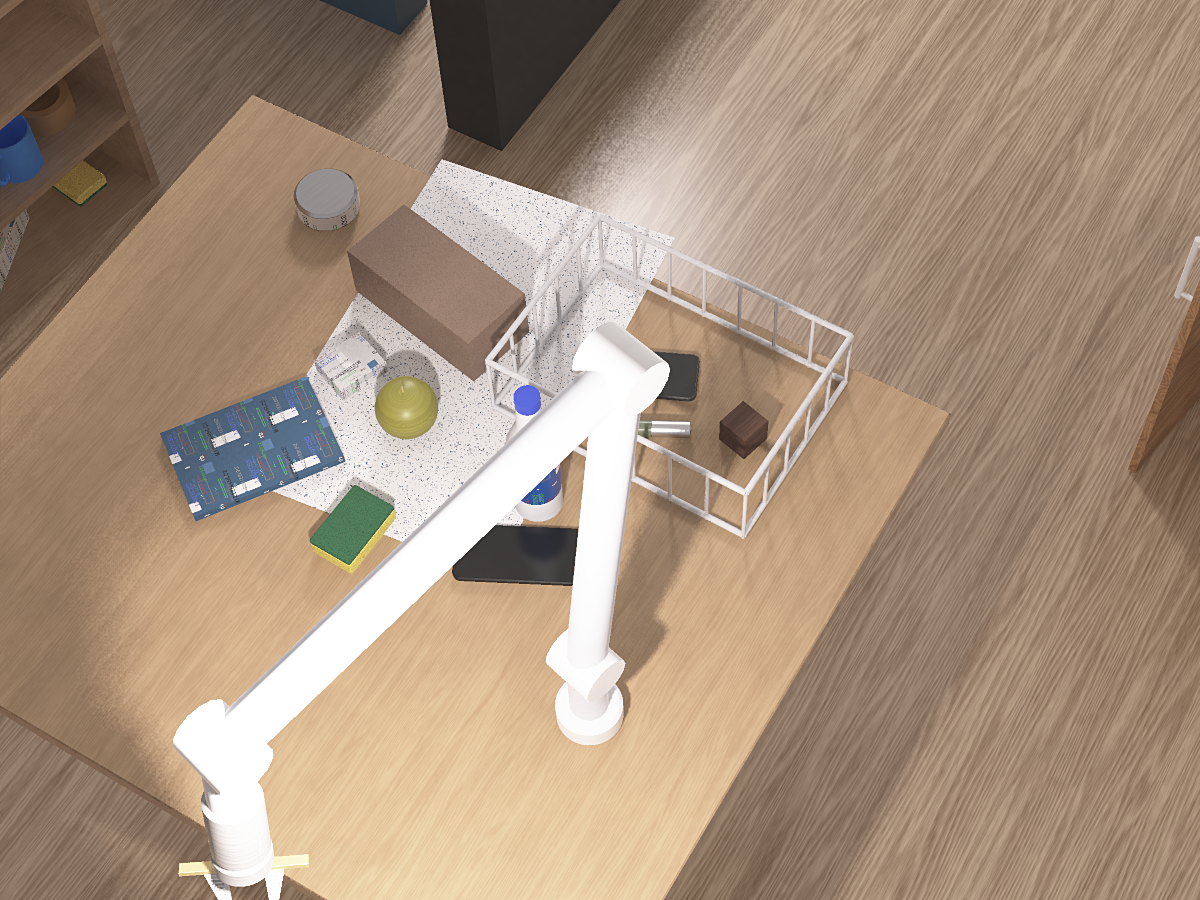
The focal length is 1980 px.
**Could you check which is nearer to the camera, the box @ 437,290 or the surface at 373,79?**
The box @ 437,290.

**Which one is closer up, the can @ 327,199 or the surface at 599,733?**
The surface at 599,733.

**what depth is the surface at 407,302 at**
Approximately 2.48 m.

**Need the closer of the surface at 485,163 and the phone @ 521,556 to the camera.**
The phone @ 521,556.

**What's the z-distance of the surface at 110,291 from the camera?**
Approximately 2.59 m.

